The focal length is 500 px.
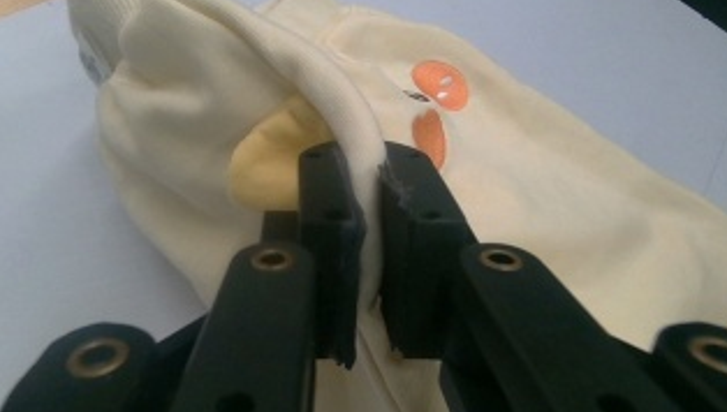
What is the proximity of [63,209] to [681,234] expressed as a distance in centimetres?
27.9

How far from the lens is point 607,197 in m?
0.258

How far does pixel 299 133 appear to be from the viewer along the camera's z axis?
120 mm

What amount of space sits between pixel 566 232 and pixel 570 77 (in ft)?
0.435

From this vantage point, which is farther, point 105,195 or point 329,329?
point 105,195

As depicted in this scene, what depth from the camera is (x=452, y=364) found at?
0.089 m

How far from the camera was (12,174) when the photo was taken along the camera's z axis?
0.174m

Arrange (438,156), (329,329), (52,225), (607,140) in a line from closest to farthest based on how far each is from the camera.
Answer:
(329,329)
(52,225)
(438,156)
(607,140)

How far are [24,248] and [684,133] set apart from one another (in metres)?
0.360

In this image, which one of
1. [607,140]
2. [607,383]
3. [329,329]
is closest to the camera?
[607,383]

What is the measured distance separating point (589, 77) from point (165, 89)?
11.00 inches

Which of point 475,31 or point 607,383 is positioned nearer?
point 607,383

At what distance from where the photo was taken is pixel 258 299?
70 mm

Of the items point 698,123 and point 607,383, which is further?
point 698,123

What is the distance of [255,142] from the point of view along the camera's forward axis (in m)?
0.118

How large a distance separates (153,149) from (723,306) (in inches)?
10.11

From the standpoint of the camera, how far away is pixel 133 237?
17.7 centimetres

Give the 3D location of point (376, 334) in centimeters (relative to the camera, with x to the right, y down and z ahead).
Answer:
(0.2, 2.6, 10.3)

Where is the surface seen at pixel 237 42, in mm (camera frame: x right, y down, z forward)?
(-30, -38, 118)

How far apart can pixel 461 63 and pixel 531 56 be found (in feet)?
0.252

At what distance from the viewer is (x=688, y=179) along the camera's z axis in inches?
12.03

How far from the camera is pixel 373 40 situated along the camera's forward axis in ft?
0.833

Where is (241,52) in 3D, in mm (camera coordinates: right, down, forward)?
(-29, -36, 118)
